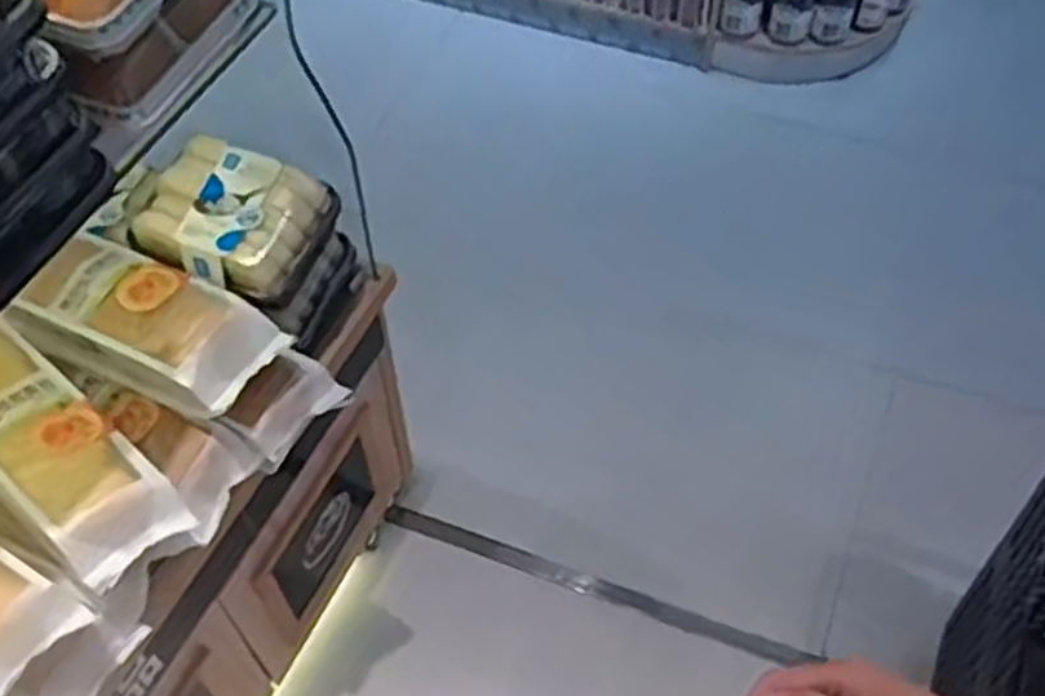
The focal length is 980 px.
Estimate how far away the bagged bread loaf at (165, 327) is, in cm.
103.8
